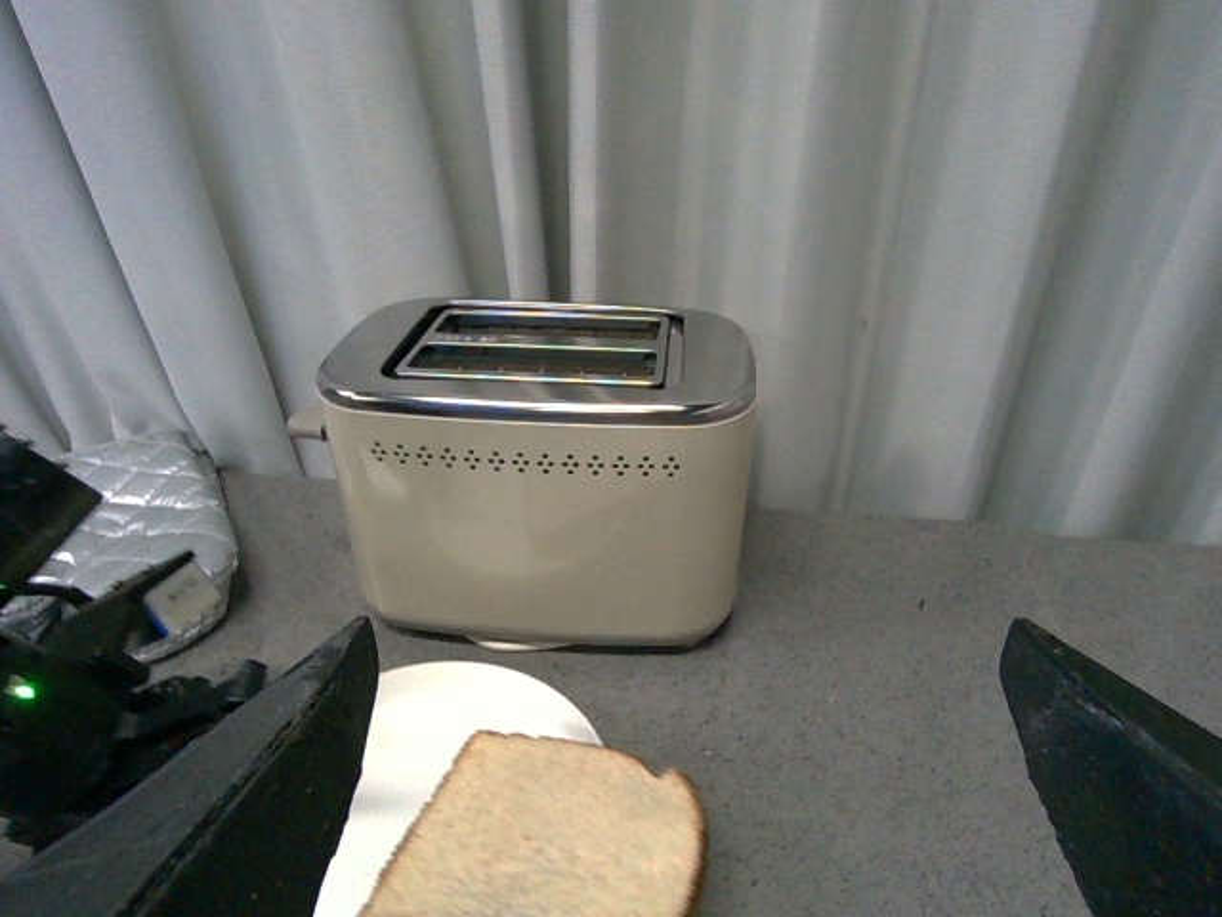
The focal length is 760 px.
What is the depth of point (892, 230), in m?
0.552
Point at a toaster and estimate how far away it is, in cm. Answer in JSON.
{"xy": [545, 457], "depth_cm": 40.9}
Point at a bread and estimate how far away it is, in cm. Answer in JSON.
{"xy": [537, 826], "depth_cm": 35.0}
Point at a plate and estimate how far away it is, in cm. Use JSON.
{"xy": [430, 705], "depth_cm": 44.4}
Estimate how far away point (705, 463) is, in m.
0.407
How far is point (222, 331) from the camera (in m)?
0.608
